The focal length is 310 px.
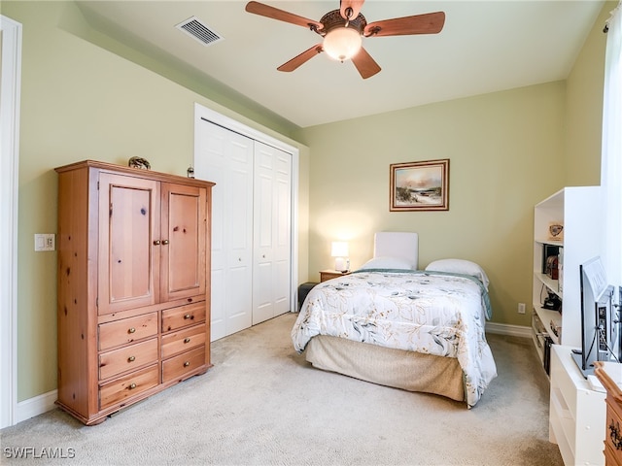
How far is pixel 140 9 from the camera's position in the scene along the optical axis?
2.39m

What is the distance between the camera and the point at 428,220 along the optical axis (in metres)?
4.18

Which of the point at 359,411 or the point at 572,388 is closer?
the point at 572,388

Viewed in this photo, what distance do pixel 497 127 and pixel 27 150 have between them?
4.57 metres

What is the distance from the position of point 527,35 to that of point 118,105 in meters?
3.52

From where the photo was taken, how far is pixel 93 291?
1889 mm

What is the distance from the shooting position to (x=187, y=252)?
8.04ft

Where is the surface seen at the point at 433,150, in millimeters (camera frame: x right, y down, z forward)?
(1663, -1111, 4141)

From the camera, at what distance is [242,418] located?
77.9 inches

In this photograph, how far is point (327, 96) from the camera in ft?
12.8

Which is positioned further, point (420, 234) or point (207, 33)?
point (420, 234)

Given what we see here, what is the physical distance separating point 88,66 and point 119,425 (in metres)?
2.52

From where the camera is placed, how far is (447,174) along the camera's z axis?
404 centimetres

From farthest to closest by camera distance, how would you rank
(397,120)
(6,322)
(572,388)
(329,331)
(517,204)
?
1. (397,120)
2. (517,204)
3. (329,331)
4. (6,322)
5. (572,388)

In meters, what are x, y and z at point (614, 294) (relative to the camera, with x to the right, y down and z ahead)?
(1.53, 0.31, 1.54)

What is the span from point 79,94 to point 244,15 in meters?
1.38

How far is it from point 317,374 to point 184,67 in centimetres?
336

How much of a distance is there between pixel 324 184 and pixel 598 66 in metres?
3.32

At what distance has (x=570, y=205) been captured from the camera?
200cm

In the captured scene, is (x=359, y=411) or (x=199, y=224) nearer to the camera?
(x=359, y=411)

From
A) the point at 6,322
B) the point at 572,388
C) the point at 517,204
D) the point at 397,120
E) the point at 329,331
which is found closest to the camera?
the point at 572,388

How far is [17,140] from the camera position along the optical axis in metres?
1.94

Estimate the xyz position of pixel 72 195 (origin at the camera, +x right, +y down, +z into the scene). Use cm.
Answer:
(-155, -24, 199)
